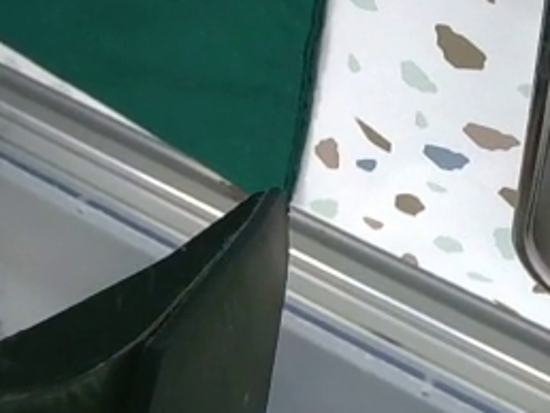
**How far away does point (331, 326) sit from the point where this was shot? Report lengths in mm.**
481 millimeters

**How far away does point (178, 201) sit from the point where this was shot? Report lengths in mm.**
473 millimeters

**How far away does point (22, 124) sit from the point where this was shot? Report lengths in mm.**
517 millimeters

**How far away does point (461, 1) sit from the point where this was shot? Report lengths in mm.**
243 millimeters

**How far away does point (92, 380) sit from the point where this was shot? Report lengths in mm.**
73 millimeters

